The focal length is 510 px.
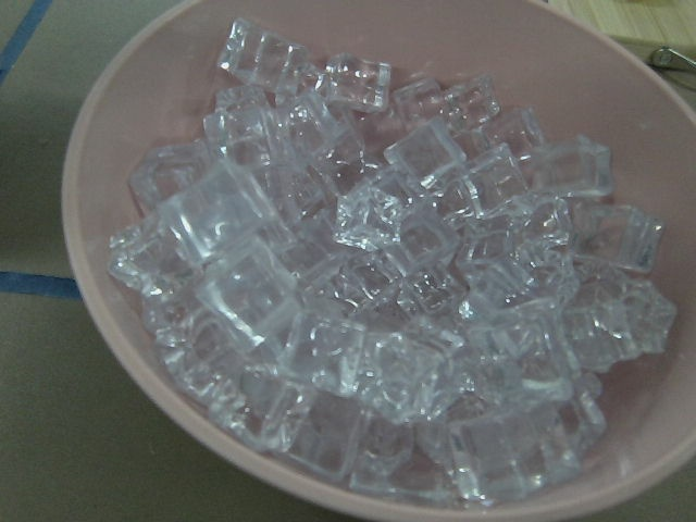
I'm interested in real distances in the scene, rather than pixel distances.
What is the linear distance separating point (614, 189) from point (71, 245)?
0.194 m

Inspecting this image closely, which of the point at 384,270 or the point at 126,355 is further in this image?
the point at 384,270

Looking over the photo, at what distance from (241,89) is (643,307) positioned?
16.5 cm

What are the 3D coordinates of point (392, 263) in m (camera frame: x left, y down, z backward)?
(-0.016, 0.000, -0.190)

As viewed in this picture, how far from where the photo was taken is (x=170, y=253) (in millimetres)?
146

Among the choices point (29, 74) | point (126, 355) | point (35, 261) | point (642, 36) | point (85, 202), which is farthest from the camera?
point (642, 36)

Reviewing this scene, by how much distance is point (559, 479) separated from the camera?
0.127 metres

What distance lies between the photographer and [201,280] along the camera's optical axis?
0.152 metres

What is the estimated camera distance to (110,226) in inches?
5.63

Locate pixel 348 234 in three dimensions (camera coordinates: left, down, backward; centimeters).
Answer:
(0.0, -1.1, -19.0)

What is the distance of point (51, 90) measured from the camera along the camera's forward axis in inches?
10.88

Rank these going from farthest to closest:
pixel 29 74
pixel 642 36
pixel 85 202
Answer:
pixel 642 36, pixel 29 74, pixel 85 202

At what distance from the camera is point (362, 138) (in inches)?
8.52

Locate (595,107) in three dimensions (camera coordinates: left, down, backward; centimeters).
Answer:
(-10.1, -6.4, -20.6)

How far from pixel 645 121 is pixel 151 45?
0.179 m

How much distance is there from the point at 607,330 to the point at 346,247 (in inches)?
3.69

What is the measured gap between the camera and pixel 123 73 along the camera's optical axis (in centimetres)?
15.5

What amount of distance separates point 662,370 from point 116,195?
17.7 cm

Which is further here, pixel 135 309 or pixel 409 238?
pixel 409 238

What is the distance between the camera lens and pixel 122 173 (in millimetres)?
156

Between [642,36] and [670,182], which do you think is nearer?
[670,182]

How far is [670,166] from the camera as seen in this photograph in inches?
7.25

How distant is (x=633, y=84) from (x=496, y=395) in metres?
0.131
